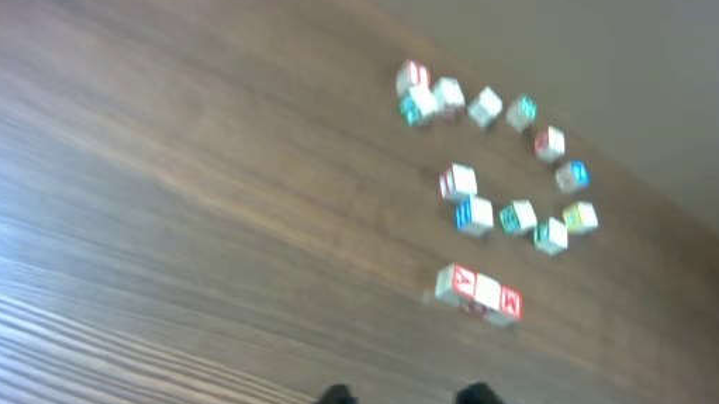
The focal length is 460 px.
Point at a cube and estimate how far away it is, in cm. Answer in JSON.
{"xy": [517, 216], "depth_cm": 53.8}
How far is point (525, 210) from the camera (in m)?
0.543
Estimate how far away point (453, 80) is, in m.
0.615
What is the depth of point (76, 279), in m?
0.316
